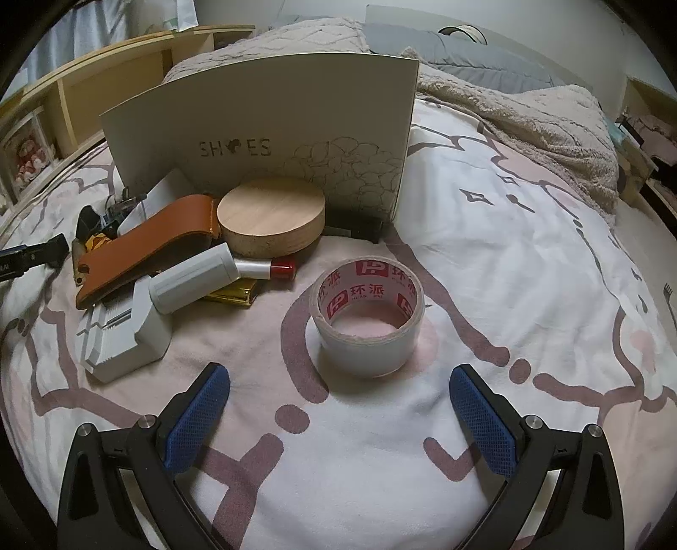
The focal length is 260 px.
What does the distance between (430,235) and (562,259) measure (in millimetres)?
124

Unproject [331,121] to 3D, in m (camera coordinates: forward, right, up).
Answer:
(0.130, -0.005, 0.100)

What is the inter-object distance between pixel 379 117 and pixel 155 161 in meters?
0.20

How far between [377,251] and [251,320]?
81mm

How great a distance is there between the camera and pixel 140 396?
8.7cm

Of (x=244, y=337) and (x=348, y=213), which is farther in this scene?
(x=348, y=213)

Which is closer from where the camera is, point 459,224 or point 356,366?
point 356,366

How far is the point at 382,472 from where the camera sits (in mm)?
77

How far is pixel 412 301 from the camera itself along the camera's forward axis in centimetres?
10.5

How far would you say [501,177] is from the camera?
0.24 metres

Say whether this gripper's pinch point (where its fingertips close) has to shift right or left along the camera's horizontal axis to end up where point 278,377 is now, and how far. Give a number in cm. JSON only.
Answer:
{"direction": "left", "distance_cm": 2.7}

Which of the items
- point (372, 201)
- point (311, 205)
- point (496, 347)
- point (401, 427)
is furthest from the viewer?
point (372, 201)

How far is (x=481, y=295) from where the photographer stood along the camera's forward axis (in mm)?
131

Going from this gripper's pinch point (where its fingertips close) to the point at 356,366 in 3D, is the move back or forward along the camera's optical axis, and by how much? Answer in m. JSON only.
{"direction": "back", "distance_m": 0.031}

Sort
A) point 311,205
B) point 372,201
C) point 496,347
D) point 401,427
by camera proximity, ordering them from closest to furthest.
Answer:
1. point 401,427
2. point 496,347
3. point 311,205
4. point 372,201

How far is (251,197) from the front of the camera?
14.7 cm

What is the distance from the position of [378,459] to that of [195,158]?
0.742 ft

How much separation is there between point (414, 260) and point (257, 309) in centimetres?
9.1

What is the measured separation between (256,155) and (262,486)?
18.7cm

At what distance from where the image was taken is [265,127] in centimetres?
13.9

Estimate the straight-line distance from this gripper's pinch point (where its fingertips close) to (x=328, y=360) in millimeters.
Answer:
23

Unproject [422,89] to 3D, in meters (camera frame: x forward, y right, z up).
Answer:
(0.381, 0.161, 0.397)

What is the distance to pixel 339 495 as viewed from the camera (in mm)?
71

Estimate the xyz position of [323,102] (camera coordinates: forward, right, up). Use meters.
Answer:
(0.121, -0.010, 0.108)

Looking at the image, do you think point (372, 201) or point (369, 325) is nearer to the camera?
point (369, 325)

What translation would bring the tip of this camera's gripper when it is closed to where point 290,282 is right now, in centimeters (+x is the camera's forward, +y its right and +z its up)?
(0.9, -2.8, 4.1)

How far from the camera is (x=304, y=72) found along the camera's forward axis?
0.350 ft
